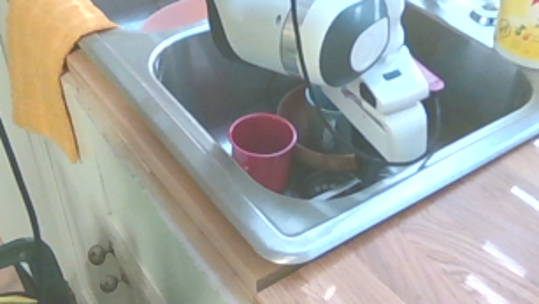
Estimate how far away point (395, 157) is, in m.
0.77
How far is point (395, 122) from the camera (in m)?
0.75
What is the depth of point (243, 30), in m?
0.69
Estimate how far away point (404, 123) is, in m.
0.75
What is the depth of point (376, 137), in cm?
80.6
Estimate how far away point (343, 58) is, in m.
0.66
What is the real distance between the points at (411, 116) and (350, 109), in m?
0.11
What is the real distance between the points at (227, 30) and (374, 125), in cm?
21.1
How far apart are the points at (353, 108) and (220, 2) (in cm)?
23.6
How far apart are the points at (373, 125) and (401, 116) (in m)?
0.06
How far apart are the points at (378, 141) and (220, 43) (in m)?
0.22
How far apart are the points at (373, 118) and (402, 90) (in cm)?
7.0
